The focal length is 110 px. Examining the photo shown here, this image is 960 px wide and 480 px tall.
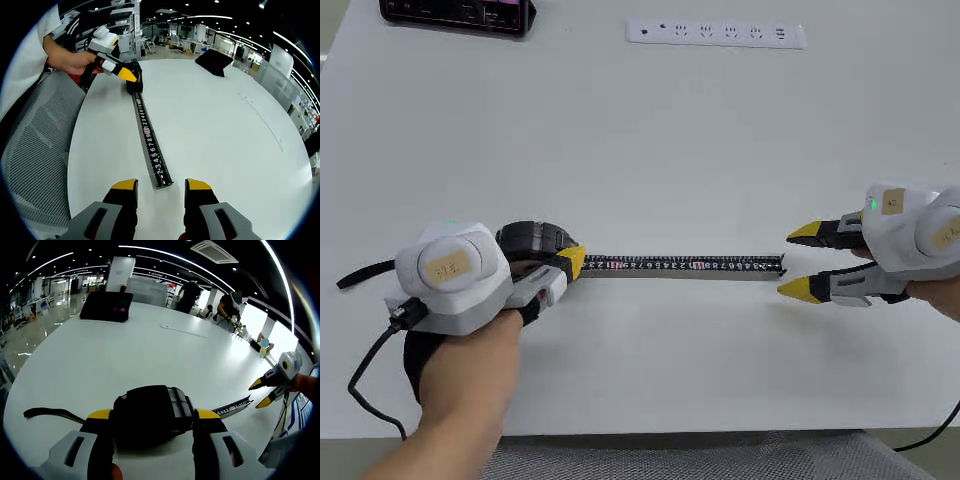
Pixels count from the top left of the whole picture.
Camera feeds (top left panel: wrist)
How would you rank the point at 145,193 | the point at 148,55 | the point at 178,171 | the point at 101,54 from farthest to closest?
1. the point at 148,55
2. the point at 101,54
3. the point at 178,171
4. the point at 145,193

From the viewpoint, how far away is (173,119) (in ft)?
0.76

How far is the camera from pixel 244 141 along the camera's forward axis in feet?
0.66

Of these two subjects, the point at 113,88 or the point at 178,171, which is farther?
the point at 113,88

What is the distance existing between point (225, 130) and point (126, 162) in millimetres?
222

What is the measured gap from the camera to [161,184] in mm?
133

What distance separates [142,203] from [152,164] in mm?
64

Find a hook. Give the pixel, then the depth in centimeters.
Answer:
(164, 183), 13.3 centimeters

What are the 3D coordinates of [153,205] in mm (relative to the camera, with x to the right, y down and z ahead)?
(-12, 115, 123)

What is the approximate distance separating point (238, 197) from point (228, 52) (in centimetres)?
591.7

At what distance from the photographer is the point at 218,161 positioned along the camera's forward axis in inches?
6.70

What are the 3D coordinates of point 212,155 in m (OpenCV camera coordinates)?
(0.096, 0.054, 0.178)

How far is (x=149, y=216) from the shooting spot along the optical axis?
0.367ft

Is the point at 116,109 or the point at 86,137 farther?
the point at 116,109

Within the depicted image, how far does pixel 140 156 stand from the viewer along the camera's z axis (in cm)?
17.4

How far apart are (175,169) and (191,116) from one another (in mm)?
130

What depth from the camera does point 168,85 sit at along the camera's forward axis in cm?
32.5

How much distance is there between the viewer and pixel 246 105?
0.30 meters
